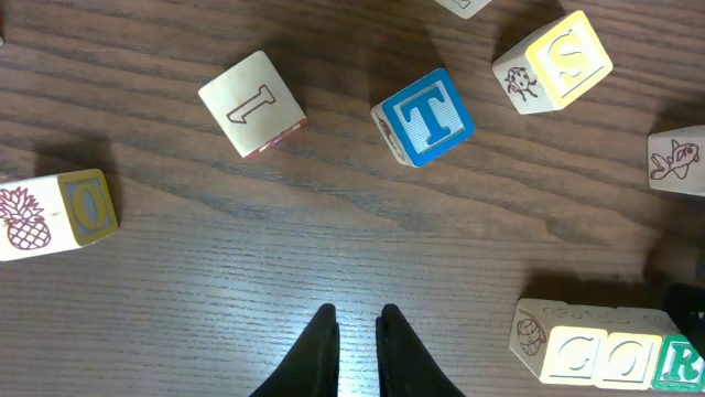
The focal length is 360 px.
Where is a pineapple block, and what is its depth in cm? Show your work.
Pixel: (57, 211)
Endpoints: (48, 177), (60, 251)
Size in pixels = √((60 - 48)² + (251 - 177)²) = 75 px
Actual size ≈ 2.9 cm
Distance = focal length × actual size / size in pixels = 360 × 2.9 / 75 = 13.9 cm
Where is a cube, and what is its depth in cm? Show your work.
Pixel: (253, 106)
Endpoints: (229, 70), (275, 141)
Size in pixels = √((275 - 229)² + (141 - 70)²) = 85 px
Actual size ≈ 3.1 cm
Distance = focal length × actual size / size in pixels = 360 × 3.1 / 85 = 13.1 cm
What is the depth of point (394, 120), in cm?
14.3
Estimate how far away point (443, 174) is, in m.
0.180
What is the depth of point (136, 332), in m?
0.176
